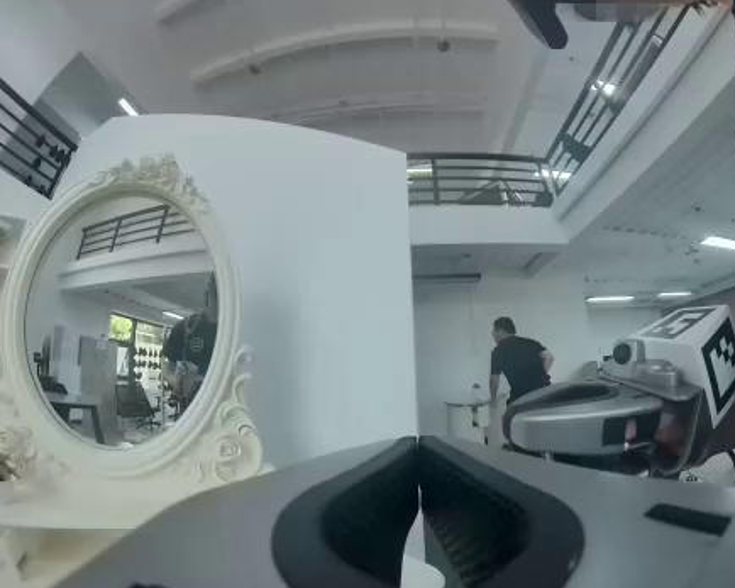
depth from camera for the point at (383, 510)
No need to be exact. 0.07 m
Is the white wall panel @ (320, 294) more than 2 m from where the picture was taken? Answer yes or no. no
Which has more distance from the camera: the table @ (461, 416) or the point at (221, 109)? the point at (221, 109)
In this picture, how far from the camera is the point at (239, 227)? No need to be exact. 1.03 m
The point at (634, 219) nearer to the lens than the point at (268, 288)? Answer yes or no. no
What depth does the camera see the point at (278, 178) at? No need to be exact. 1.10 m
